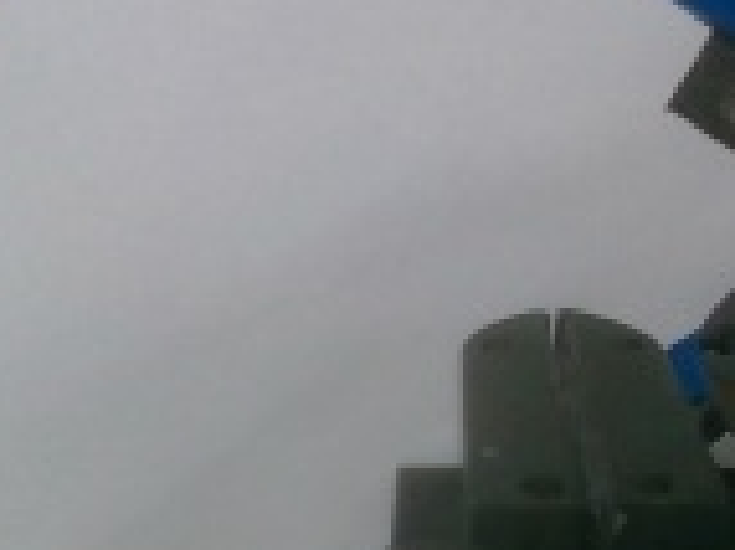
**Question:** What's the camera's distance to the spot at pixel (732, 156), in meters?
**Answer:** 0.212

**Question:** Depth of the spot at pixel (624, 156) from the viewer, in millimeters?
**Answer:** 212

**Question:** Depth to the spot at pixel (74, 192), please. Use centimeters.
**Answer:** 20.8

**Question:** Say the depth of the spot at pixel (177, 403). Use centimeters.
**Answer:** 17.5

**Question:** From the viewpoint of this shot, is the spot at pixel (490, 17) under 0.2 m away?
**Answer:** No.

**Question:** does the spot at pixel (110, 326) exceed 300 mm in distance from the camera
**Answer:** No.

